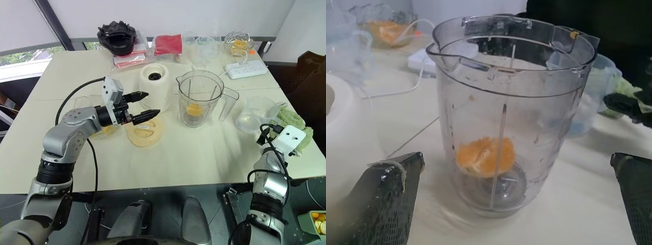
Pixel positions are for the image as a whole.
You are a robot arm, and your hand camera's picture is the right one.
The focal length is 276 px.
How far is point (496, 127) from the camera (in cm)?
19.8
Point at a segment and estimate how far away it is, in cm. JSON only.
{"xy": [486, 156], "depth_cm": 22.2}
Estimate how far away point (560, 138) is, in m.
0.237
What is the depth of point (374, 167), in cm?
7.3
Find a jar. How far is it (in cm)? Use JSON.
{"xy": [509, 111], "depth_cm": 18.8}
